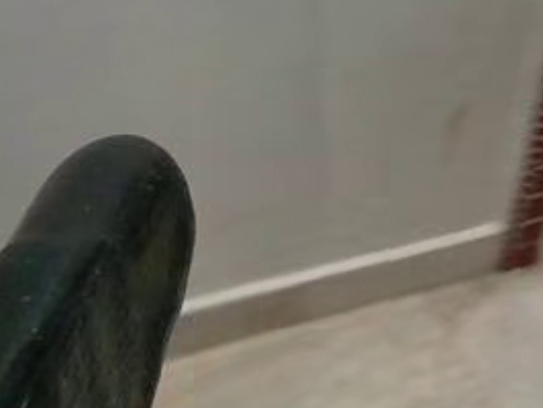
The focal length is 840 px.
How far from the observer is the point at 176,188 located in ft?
0.33

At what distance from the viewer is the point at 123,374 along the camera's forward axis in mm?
82

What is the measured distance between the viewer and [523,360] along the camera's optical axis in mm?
1032

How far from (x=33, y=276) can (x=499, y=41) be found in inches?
34.76

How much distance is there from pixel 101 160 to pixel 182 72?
2.407 feet

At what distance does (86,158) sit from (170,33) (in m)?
0.71

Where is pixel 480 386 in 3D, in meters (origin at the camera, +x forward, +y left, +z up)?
(1.008, -0.257, -0.225)

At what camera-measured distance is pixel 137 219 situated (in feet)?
0.28

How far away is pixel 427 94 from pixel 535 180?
217 mm

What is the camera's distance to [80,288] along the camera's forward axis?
0.237 feet

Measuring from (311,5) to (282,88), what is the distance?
0.307 ft

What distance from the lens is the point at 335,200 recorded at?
0.98 m

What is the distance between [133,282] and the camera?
0.08m

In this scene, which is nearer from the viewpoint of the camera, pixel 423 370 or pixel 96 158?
pixel 96 158

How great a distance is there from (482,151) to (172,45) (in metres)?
0.41

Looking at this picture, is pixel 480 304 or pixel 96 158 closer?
pixel 96 158

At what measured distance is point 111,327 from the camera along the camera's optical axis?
77mm

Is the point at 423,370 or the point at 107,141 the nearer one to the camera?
the point at 107,141

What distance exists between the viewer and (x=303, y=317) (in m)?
1.07

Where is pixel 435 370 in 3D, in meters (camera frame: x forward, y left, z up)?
(1.028, -0.204, -0.208)

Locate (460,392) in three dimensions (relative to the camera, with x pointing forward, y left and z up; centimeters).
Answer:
(100.3, -23.0, -23.1)
